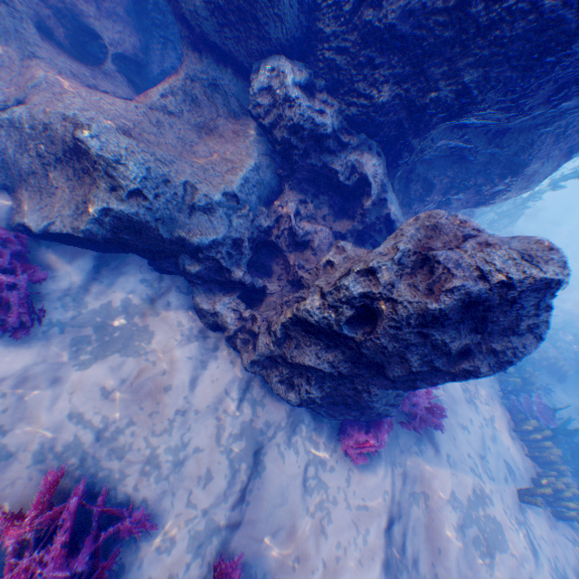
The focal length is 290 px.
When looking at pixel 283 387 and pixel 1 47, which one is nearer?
pixel 283 387

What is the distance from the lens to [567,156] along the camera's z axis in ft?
18.0

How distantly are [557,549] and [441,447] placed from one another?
3712 millimetres

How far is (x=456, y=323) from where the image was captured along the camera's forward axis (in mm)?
3168

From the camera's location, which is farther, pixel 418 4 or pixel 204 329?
pixel 204 329

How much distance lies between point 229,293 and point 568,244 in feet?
147

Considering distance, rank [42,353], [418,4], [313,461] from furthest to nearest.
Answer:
1. [313,461]
2. [42,353]
3. [418,4]

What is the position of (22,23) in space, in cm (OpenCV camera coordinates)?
(-441, -439, 477)

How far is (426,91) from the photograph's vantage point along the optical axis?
12.9 ft

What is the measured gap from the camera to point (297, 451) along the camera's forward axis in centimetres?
467

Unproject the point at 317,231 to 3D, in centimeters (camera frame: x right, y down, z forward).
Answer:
(49, -101, 502)

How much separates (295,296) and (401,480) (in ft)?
13.0

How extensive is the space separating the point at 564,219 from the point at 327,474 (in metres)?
61.1

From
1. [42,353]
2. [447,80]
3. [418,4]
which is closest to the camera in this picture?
[418,4]

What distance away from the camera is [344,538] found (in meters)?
4.42

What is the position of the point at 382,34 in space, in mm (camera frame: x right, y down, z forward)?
(1198, -3290, 3740)

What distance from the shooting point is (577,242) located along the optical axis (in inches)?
1344

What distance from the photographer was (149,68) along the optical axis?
6.09 metres

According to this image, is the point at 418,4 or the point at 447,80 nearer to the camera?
the point at 418,4

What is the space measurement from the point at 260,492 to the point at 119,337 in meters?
3.13

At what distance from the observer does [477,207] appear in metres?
6.88

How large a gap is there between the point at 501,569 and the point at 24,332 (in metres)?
8.81

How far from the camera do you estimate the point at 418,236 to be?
3.52 metres
